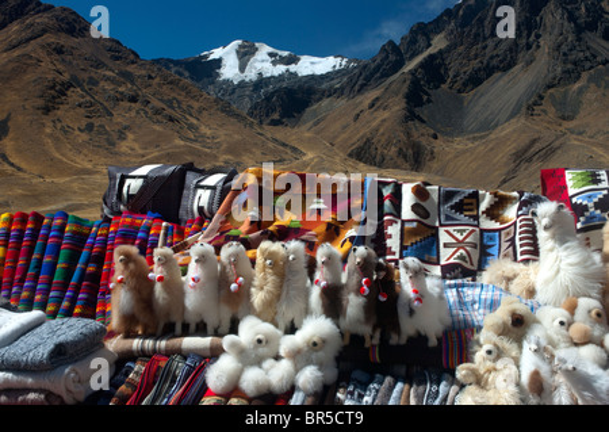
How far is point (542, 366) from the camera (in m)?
1.688
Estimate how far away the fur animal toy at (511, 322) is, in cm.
191.6
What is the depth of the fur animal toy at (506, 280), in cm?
259.6
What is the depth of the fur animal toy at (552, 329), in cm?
189.8
